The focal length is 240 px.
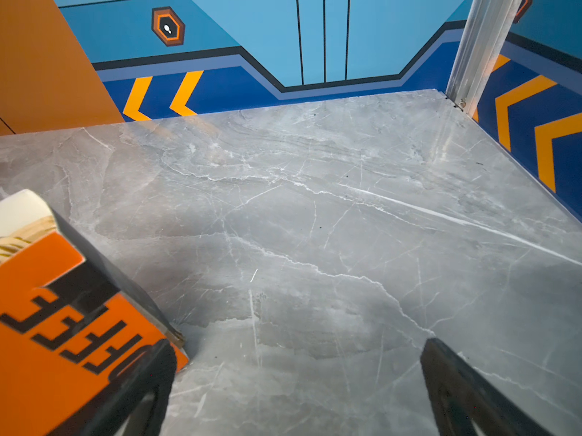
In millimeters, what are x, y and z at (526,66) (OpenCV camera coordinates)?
(306, -184, 299)

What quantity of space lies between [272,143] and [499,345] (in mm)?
293

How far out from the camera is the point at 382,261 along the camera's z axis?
0.654 feet

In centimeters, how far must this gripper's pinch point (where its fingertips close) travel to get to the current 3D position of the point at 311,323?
8.3

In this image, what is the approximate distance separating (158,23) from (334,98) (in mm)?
283

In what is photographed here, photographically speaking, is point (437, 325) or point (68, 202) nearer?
point (437, 325)

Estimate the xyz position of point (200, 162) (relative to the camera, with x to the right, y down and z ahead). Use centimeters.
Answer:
(-11.5, -6.7, 31.7)

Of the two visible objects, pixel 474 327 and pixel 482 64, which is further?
pixel 482 64

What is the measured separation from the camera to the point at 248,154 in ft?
1.05

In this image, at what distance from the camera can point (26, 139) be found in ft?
1.36

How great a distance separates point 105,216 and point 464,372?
32.3 centimetres

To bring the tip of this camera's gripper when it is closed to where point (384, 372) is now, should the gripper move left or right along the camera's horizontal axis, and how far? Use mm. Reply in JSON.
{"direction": "right", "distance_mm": 55}

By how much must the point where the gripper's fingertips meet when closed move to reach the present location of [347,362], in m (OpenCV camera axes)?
(0.033, 0.039, 0.062)

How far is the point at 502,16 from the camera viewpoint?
0.31 metres

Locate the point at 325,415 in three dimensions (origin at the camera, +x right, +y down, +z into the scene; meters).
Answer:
(0.020, 0.105, 0.142)

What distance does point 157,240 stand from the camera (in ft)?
0.79

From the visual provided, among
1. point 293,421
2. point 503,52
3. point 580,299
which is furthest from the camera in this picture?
point 503,52

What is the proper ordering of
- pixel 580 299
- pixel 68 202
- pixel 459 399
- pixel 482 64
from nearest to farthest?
pixel 459 399, pixel 580 299, pixel 68 202, pixel 482 64

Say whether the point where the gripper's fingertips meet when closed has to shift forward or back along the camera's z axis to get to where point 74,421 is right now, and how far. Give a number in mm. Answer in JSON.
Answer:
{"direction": "back", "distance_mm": 32}

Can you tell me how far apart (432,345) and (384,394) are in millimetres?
79

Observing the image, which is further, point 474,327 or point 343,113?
point 343,113

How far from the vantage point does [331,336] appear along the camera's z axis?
168 millimetres

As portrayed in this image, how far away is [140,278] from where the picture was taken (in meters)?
0.21

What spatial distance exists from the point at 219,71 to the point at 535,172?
0.47 m

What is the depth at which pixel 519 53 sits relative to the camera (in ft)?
1.01

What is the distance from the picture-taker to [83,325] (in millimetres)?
107

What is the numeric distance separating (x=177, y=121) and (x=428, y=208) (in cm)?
38.5
